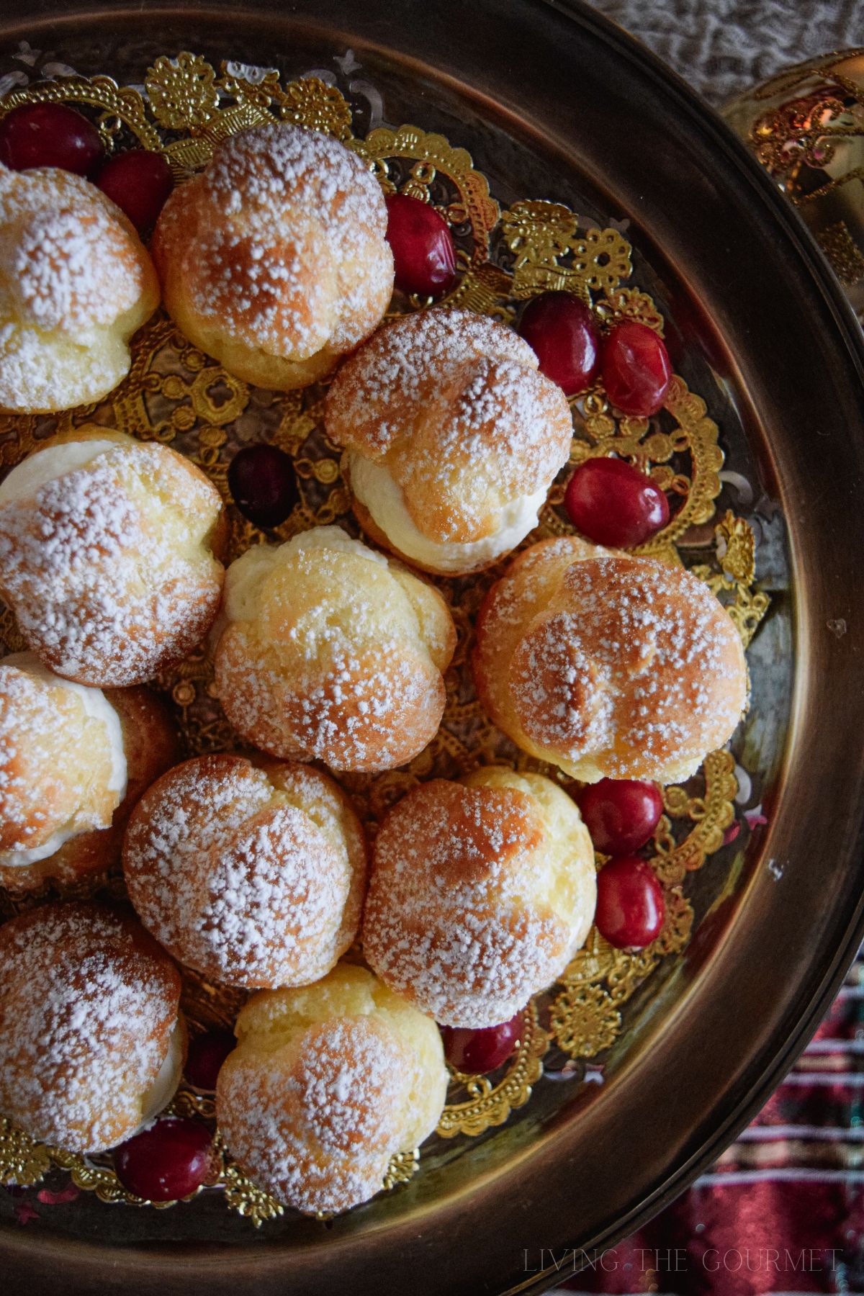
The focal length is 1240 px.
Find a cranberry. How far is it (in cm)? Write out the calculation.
Pixel: (614, 503)
Opposite edges: (567, 482), (664, 525)
Size in the image = √((664 − 567)² + (525 − 482)²) = 106 px
Actual size ≈ 2.1 cm
Depth = focal length × actual size ÷ size in the image = 1240 × 2.1 ÷ 106 = 24.6 cm
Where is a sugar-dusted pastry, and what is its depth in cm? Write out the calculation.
Pixel: (608, 664)
Opposite edges: (481, 609), (737, 718)
Size in the image = √((737 − 481)² + (718 − 609)²) = 278 px
Actual size ≈ 4.9 cm
Depth = focal length × actual size ÷ size in the image = 1240 × 4.9 ÷ 278 = 21.9 cm
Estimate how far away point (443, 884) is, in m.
0.22
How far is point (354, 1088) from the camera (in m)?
0.22
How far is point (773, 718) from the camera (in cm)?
25.3
